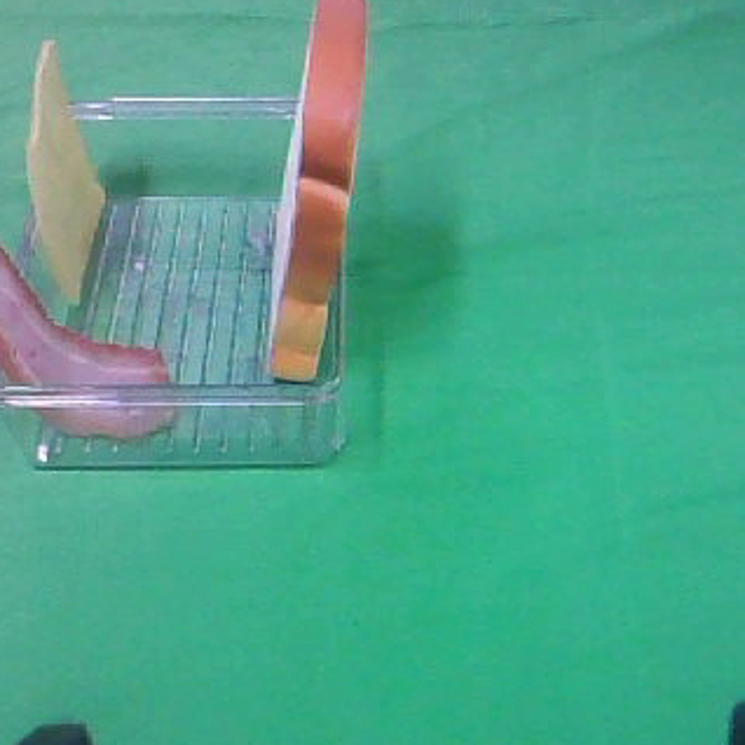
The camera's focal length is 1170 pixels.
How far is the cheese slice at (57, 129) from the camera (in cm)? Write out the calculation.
Actual size ~ 10.4 cm
Endpoints: (45, 43), (81, 289)
Size in the image = sqrt((81 - 45)**2 + (289 - 43)**2) = 249 px
Distance = focal length * actual size / size in the image = 1170 * 10.4 / 249 = 48.9 cm
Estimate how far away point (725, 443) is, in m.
0.474
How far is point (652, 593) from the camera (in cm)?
42.7
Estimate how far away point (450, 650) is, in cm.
41.2
